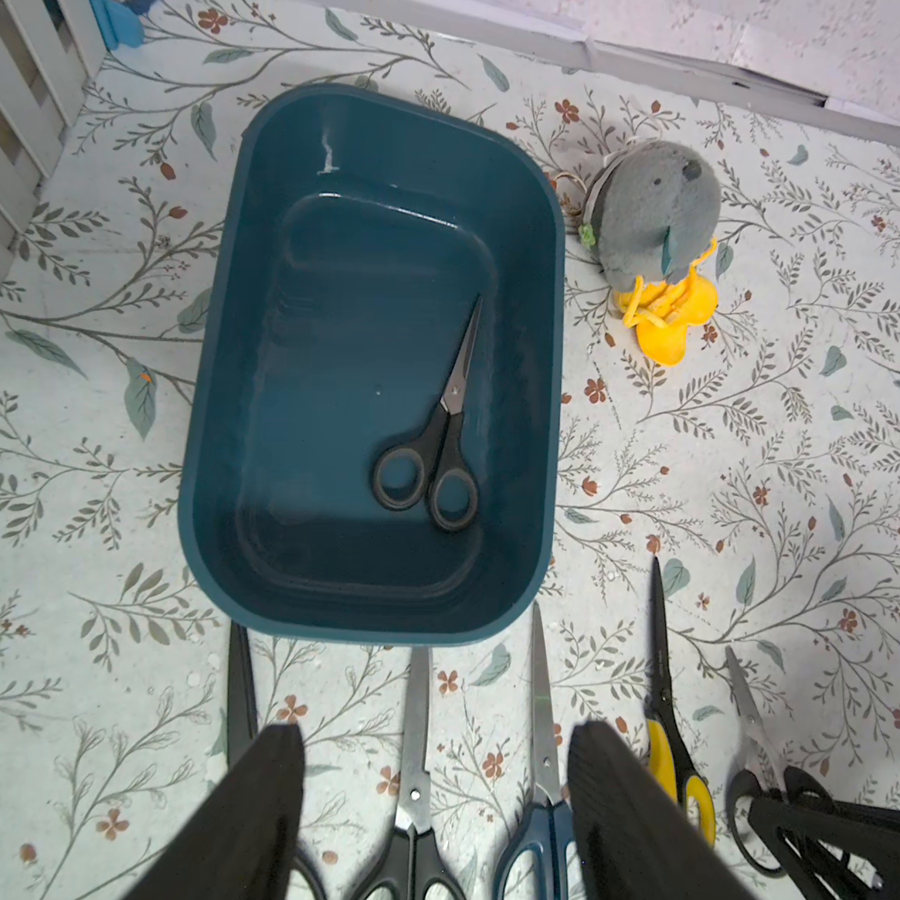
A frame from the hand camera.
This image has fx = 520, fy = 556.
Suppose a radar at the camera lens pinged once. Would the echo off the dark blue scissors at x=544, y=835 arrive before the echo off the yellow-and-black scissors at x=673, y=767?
no
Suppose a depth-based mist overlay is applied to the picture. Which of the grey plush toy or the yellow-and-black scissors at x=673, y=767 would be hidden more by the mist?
the grey plush toy
